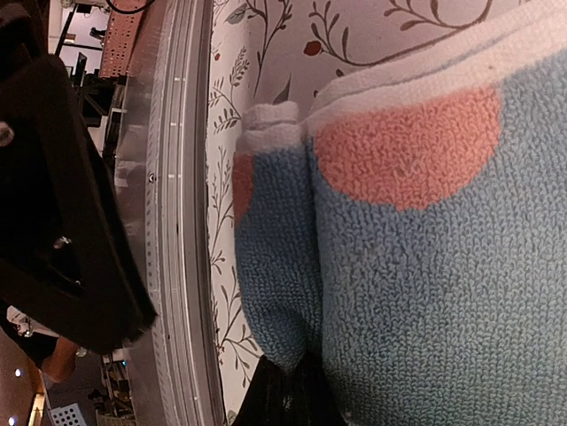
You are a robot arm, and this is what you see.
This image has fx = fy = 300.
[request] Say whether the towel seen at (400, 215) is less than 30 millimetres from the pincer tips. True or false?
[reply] false
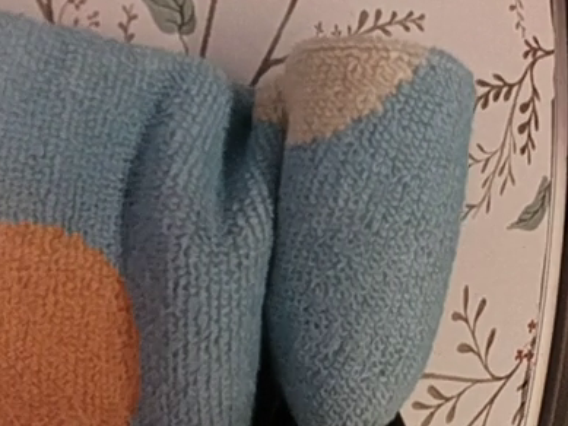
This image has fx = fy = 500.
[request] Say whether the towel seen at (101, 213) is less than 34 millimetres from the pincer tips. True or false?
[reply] false
